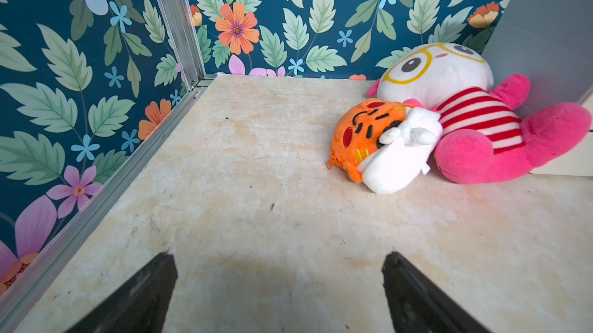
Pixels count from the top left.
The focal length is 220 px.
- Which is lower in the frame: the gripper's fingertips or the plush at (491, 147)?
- In the frame, the gripper's fingertips appear lower than the plush at (491, 147).
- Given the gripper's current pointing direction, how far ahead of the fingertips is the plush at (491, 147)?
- Roughly 10.5 centimetres.
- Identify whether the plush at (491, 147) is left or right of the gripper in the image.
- Looks like right.
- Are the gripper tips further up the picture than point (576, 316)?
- Yes.
